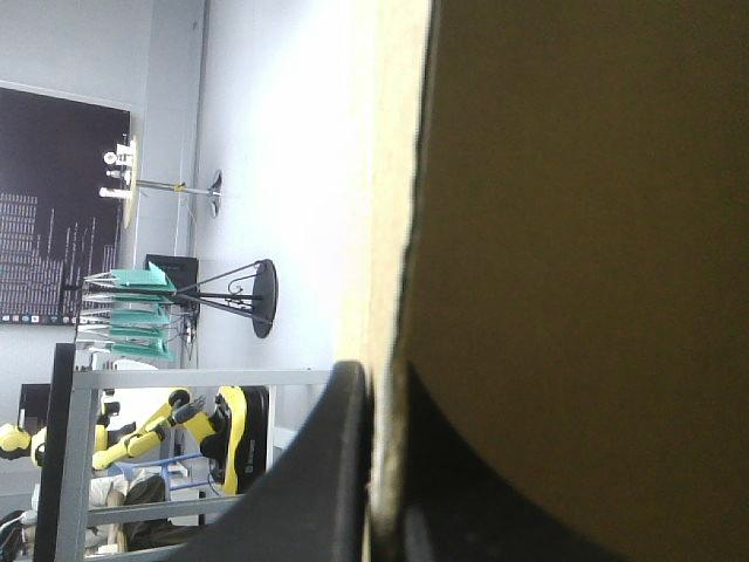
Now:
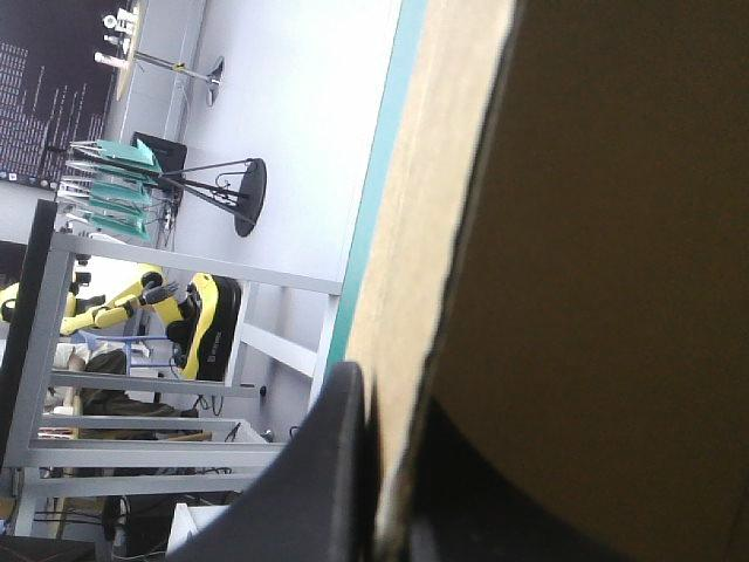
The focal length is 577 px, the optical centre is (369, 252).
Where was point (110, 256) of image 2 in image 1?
[132, 386]
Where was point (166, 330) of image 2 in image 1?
[200, 447]
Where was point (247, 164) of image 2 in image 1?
[256, 266]
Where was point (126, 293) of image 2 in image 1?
[156, 416]
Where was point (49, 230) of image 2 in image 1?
[70, 370]
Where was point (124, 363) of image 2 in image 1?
[163, 489]
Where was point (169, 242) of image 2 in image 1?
[193, 356]
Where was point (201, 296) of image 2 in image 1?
[230, 406]
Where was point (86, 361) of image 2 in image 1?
[124, 493]
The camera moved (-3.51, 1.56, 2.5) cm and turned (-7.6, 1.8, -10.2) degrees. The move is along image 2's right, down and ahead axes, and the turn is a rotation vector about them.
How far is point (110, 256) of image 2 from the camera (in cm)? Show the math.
In image 1: (132, 386)
Lens distortion: small
Without the rotation = (132, 386) rotated by (7.6, -1.8, 10.2) degrees = (102, 264)
Shift in x = 102 - 110 = -8 px, too small to triangulate
Depth by eye ~ 163.0 cm
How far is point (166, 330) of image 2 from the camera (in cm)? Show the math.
In image 1: (200, 447)
Lens distortion: small
Without the rotation = (200, 447) rotated by (7.6, -1.8, 10.2) degrees = (161, 333)
Shift in x = 161 - 166 = -5 px, too small to triangulate
Depth by eye ~ 347.3 cm
